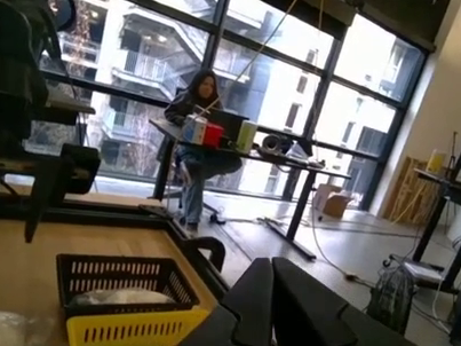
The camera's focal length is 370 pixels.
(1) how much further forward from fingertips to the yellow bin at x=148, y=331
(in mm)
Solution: 224 millimetres
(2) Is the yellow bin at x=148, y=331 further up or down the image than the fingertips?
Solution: down
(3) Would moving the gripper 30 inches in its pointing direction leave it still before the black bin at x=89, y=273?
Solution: no
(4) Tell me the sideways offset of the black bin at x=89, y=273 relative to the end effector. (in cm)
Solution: left by 20.6 centimetres
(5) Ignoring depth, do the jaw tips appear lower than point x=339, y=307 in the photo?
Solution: no
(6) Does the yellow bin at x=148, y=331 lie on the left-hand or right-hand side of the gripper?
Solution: left
